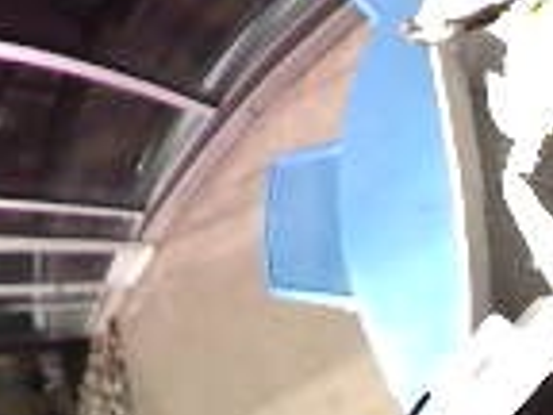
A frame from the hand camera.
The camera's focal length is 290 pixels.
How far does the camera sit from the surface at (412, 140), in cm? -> 34.7
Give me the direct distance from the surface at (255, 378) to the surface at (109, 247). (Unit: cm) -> 170.7
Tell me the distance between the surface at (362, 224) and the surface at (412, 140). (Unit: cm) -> 13.2
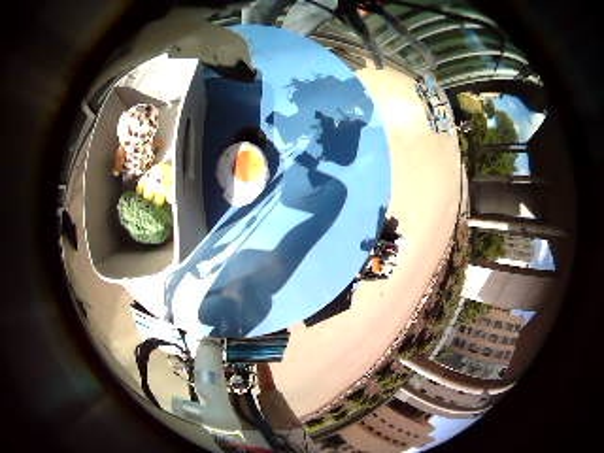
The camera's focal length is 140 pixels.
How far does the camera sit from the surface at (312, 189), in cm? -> 37.7
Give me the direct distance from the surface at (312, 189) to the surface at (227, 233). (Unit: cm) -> 23.3
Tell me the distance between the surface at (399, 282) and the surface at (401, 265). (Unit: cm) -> 35.4
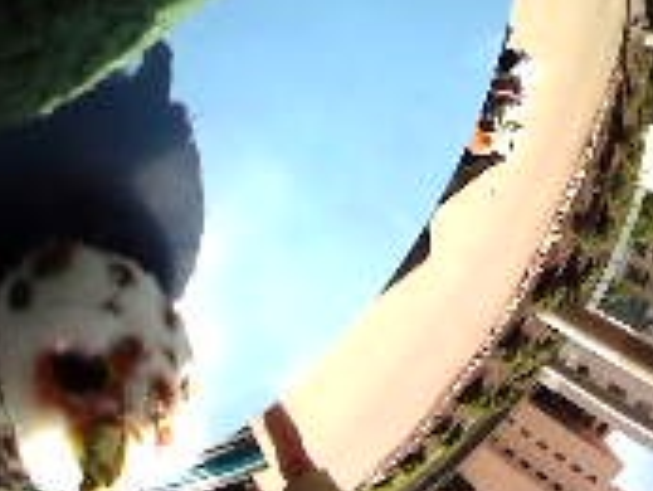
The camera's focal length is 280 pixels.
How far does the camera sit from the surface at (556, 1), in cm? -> 123.5
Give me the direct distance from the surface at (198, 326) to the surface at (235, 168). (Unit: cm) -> 9.1
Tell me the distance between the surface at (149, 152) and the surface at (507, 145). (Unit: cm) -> 129.3
